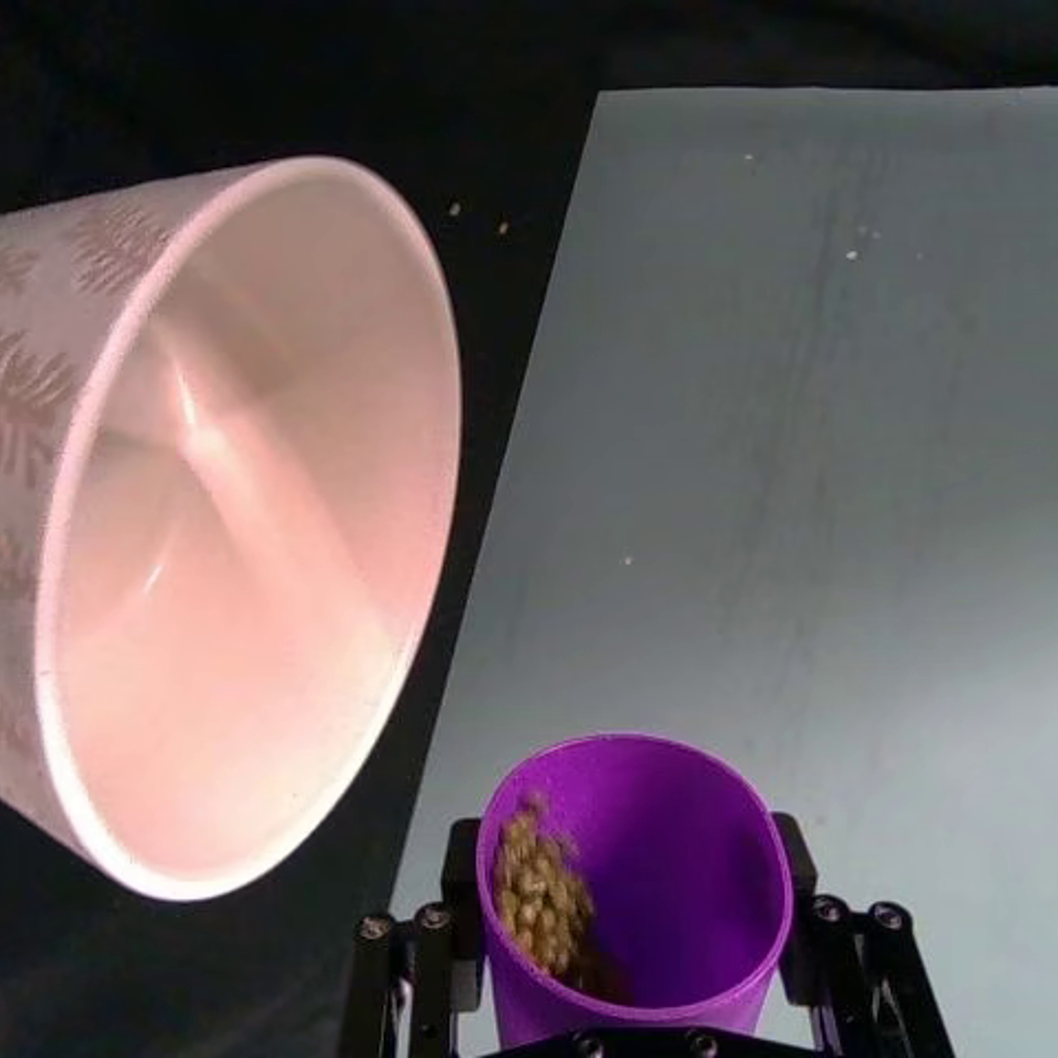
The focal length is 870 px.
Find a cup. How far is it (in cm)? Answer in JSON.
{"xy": [159, 408], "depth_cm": 20.9}
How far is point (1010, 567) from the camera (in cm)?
72.2
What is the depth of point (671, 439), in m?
0.80
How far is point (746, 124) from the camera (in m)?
0.84
